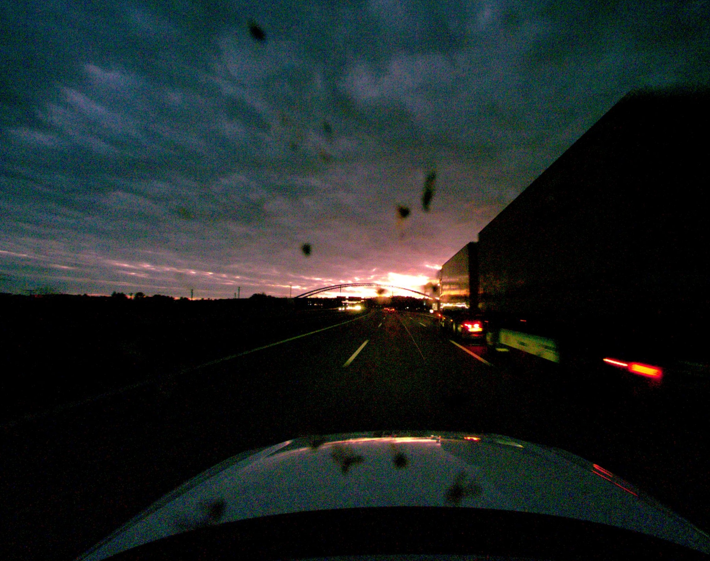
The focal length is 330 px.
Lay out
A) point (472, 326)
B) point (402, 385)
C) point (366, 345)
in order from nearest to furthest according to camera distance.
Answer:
1. point (402, 385)
2. point (472, 326)
3. point (366, 345)

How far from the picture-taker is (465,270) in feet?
42.8

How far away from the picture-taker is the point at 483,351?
10470mm

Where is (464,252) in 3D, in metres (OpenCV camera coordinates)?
(4.41, -1.16, 13.20)

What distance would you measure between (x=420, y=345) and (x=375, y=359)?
12.0ft

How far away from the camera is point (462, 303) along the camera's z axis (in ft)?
45.1

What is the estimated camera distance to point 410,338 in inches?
611

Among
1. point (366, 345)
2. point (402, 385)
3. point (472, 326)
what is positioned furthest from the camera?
point (366, 345)

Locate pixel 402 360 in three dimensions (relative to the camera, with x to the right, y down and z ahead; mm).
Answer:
(1348, 2259, 9391)

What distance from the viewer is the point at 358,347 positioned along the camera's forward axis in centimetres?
1267

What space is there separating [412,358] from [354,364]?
1766 millimetres

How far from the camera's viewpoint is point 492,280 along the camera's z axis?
9.17m

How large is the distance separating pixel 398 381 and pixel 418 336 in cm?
1032

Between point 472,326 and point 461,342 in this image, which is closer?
point 472,326

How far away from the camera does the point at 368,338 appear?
16466mm

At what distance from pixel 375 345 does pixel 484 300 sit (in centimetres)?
456

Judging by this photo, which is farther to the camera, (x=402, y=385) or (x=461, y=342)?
(x=461, y=342)

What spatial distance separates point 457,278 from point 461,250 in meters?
1.43

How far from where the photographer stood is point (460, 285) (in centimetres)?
1398

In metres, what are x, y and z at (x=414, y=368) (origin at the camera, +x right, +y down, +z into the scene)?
(1.45, 2.14, 8.02)

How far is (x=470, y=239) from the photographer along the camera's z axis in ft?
39.0

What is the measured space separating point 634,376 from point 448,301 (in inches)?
544
